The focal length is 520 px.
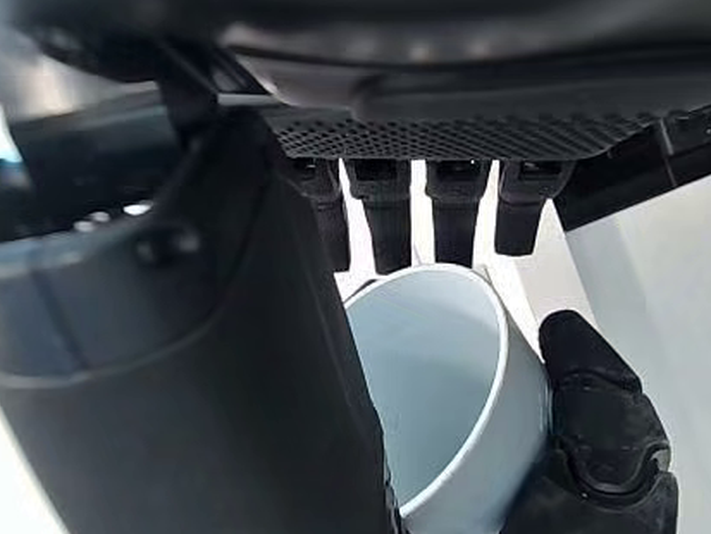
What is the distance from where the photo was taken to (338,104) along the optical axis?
0.063 m

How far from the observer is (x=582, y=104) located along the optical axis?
0.197ft

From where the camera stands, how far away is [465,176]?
14.1cm

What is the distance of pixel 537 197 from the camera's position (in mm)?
140

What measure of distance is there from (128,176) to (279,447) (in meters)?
0.033

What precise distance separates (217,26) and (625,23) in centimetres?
4.0

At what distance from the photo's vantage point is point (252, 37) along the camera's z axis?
5.2cm

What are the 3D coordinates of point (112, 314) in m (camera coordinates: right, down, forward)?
(-0.021, 0.004, 0.050)

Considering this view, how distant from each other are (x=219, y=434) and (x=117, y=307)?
17mm

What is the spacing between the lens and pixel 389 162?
0.445ft

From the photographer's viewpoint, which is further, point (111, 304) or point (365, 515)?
point (365, 515)

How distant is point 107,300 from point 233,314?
1.1 centimetres

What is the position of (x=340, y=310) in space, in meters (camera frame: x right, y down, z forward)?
(-0.002, 0.006, 0.072)

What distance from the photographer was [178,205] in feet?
0.165

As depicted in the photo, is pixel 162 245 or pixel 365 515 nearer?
pixel 162 245

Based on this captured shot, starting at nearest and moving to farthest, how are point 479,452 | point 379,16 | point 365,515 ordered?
point 379,16 → point 365,515 → point 479,452

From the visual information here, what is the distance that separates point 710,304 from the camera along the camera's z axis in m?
0.371

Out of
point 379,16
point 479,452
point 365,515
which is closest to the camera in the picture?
point 379,16

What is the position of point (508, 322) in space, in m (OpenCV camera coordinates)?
(0.036, 0.013, 0.119)

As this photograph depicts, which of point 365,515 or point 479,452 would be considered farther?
point 479,452

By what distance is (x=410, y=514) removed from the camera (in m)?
0.103

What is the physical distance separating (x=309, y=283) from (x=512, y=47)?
0.036 m
